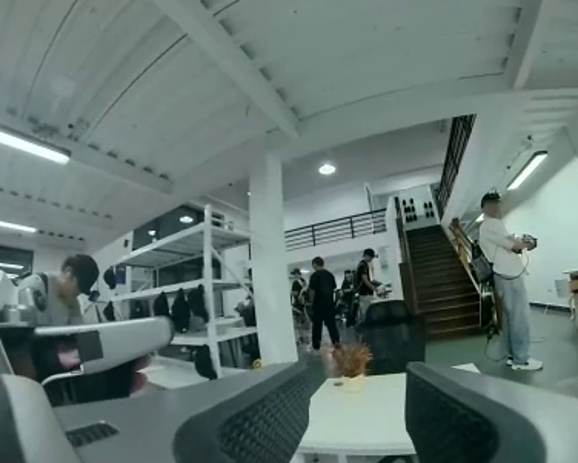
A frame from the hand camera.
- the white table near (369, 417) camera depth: 2 ft.
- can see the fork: False.
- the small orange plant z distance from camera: 3 ft.
